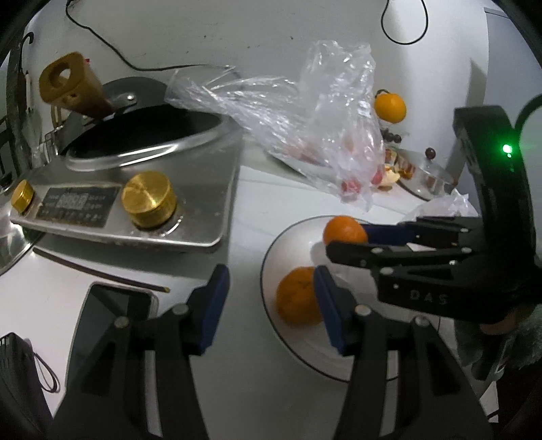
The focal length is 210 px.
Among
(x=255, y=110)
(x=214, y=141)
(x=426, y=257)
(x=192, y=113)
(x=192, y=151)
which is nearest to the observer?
(x=426, y=257)

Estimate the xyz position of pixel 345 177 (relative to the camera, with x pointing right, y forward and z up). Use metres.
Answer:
(0.121, 0.312, 0.066)

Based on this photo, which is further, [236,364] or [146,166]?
[146,166]

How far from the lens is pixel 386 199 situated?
0.35 meters

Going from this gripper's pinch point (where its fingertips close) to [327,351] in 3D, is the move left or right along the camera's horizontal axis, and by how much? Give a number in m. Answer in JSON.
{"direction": "right", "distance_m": 0.044}

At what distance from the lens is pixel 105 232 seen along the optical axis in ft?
0.41

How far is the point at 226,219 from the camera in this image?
0.15m

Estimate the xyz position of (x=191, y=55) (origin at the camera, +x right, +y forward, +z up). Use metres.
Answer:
(-0.202, 0.384, 0.422)

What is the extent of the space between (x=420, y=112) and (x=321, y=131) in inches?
23.72

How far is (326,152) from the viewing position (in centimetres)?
30.5

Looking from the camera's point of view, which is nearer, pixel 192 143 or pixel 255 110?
pixel 192 143

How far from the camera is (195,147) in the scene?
21.5 cm

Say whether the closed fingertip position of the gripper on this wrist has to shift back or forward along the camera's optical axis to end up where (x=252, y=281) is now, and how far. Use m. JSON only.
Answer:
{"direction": "forward", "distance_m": 0.055}

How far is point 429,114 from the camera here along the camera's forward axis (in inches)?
21.46

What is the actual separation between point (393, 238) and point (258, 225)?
0.15 meters

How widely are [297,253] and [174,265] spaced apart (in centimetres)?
12.2

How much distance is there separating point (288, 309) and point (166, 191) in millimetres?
113

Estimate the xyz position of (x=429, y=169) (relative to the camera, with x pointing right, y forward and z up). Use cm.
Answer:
(35.7, 35.3, 10.9)

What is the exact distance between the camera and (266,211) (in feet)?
0.89

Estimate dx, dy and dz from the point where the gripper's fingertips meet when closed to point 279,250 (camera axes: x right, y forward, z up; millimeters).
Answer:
(10, 54, 6)

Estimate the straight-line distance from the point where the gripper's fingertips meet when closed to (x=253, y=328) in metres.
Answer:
0.06

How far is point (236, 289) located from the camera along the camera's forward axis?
0.18m

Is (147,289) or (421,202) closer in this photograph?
(147,289)

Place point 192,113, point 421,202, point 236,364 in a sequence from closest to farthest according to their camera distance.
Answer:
point 236,364 < point 192,113 < point 421,202

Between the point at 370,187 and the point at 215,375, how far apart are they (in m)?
0.35

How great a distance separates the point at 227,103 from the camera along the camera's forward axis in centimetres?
28.2

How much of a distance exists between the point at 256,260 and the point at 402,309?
15.9 cm
